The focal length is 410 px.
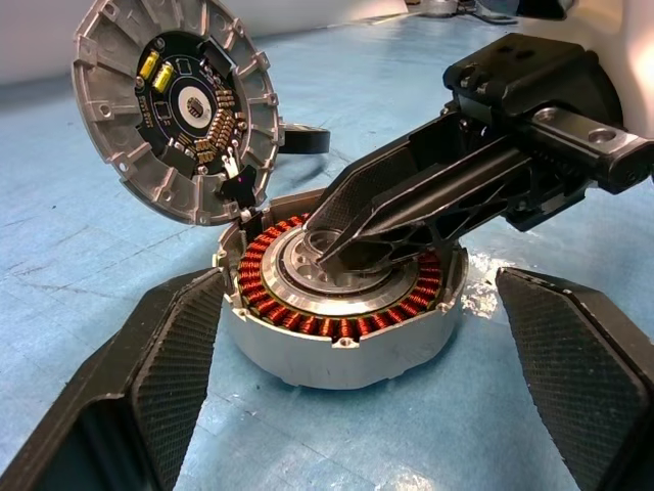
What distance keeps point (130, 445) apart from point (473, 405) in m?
0.11

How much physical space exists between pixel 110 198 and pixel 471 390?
23.4 centimetres

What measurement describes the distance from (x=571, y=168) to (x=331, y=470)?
0.11 metres

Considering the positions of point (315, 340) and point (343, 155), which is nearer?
point (315, 340)

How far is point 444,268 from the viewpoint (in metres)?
0.15

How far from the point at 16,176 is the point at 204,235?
17.3 cm

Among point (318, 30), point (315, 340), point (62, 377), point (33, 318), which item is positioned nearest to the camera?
point (315, 340)

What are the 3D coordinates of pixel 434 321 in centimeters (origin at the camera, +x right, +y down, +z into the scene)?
(3.4, 2.2, 12.5)

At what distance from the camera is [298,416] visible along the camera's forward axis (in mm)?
131

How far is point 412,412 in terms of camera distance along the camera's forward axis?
0.13 m

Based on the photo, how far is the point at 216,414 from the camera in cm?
13.2

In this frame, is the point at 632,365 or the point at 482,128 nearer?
the point at 632,365

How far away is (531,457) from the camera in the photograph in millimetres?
119

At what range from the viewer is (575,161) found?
4.13 inches

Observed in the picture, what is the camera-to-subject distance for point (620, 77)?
11.5 cm

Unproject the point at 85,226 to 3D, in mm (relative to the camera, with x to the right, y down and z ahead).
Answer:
(-137, -13, 227)

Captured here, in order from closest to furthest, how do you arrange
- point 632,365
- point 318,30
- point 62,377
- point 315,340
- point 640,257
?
point 632,365 → point 315,340 → point 62,377 → point 640,257 → point 318,30

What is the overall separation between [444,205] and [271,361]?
0.240 ft

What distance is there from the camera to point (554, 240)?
0.21 meters

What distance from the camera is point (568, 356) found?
0.248 ft

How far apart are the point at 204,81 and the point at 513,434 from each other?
0.17 metres

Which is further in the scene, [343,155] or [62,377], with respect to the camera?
[343,155]

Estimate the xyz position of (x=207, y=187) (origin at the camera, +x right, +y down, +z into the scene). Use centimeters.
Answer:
(-4.6, -2.4, 15.7)
